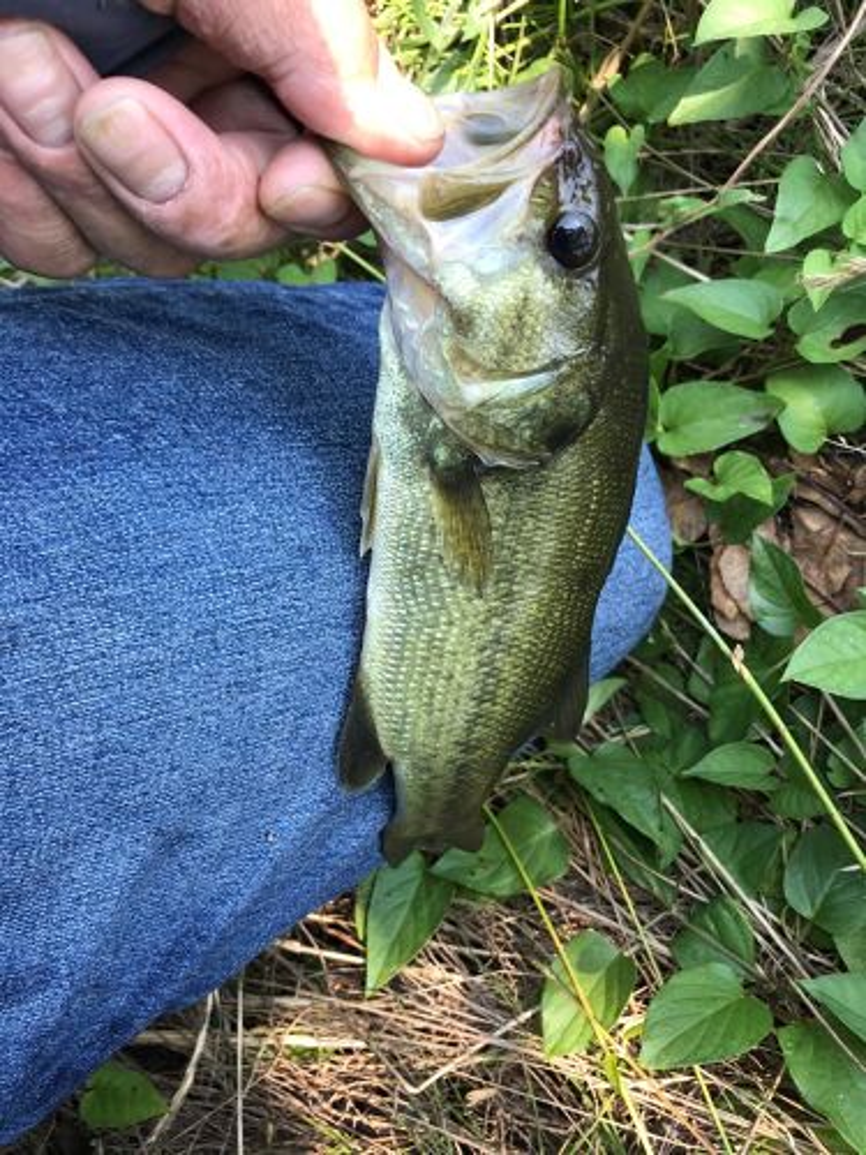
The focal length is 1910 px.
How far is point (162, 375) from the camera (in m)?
0.499
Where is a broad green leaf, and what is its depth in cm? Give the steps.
Position in the image: (499, 860)
Edge pixels: (437, 876), (560, 830)
Apparent size = sqrt((560 - 437)^2 + (876 - 830)^2) = 131 px
Physical size: about 4.6 cm
Depth = focal length * physical size / apparent size = 1910 * 4.6 / 131 = 67.1 cm
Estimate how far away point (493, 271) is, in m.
0.460
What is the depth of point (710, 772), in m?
0.659
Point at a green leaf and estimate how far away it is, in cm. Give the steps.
Position in the image: (402, 915)
Edge pixels: (370, 992), (423, 858)
Apparent size = sqrt((423 - 370)^2 + (992 - 858)^2) = 144 px
Physical size: about 5.1 cm
Depth = focal length * physical size / apparent size = 1910 * 5.1 / 144 = 67.6 cm
